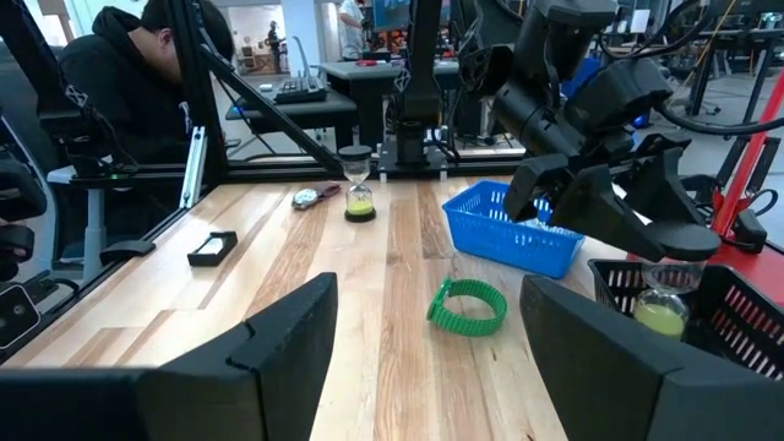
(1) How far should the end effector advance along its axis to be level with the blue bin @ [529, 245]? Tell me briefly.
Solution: 28.8 centimetres along the approach axis.
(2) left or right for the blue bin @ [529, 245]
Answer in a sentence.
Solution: I'm going with right.
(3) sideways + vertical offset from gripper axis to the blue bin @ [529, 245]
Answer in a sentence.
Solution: Move 13.3 centimetres to the right and 11.3 centimetres down.
